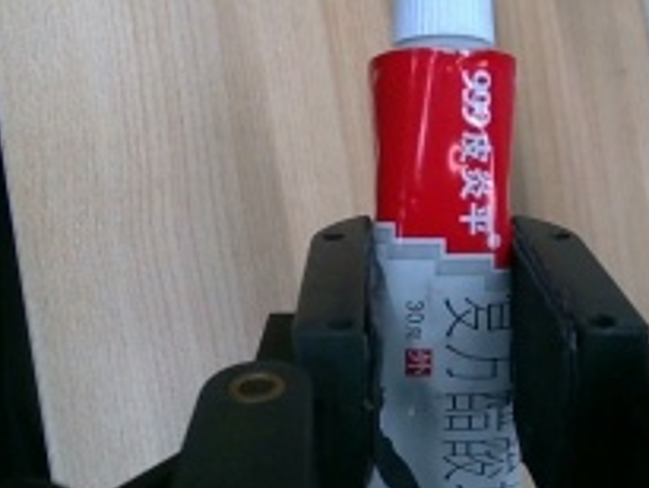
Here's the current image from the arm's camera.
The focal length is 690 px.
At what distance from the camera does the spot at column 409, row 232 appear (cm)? 8.8
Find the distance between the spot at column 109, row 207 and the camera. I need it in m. 0.174
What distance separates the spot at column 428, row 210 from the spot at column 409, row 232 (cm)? 0.4
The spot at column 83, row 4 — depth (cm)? 17.7
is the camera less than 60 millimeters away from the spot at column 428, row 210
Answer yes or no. no
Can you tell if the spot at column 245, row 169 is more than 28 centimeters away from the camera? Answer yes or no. no
